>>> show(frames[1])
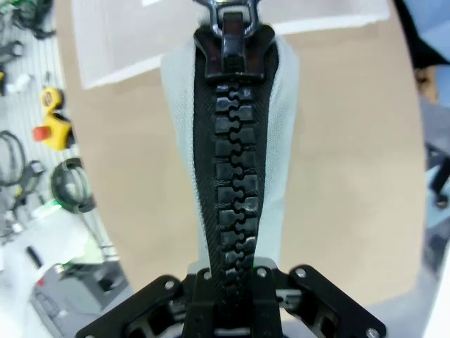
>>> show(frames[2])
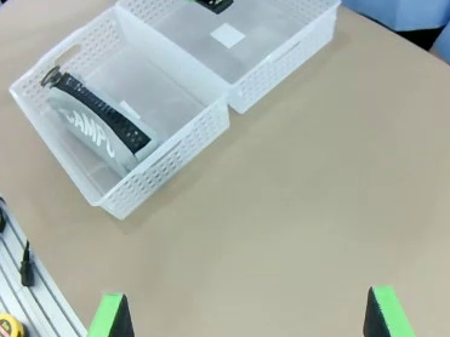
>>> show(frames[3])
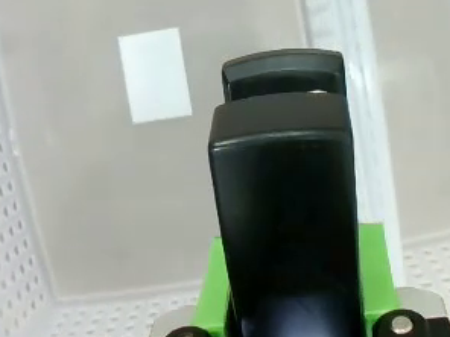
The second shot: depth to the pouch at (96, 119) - 52.9 centimetres
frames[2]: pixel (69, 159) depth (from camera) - 57.6 centimetres
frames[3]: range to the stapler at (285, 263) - 10.9 centimetres
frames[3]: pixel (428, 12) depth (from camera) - 29.6 centimetres
